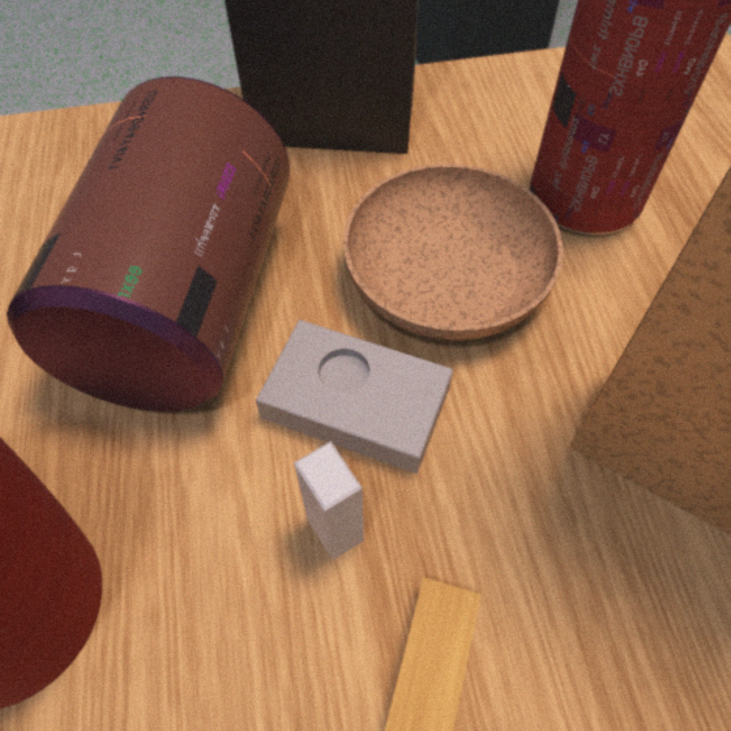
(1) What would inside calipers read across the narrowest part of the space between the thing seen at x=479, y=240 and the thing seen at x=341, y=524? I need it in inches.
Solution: Around 2.7 inches.
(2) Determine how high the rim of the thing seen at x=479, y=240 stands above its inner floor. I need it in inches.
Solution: Around 0.8 inches.
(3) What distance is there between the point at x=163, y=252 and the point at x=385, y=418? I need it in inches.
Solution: Around 3.8 inches.
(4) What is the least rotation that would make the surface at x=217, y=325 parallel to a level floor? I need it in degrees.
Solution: Around 72°.
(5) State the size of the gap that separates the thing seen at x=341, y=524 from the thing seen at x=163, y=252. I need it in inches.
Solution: Around 1.9 inches.
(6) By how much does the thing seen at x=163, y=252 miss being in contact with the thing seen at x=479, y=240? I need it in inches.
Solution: Around 1.1 inches.
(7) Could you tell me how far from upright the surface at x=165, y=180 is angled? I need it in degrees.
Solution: Around 75°.
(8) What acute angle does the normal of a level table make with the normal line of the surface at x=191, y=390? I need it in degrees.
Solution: Around 90°.
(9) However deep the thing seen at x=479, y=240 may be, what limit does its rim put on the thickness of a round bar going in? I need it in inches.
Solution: Around 3.4 inches.
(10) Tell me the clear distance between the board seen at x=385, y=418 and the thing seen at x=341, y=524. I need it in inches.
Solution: Around 0.8 inches.
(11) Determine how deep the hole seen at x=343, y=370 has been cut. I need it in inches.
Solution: Around 0.2 inches.
